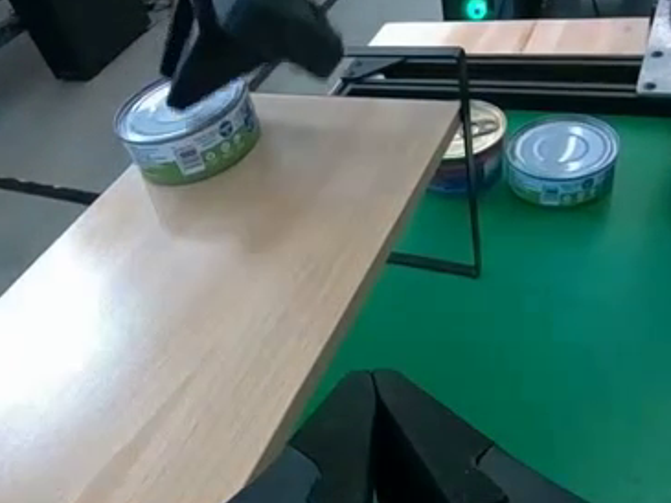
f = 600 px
The silver-lidded tin located at (565, 149) is roughly 7.8 centimetres across.
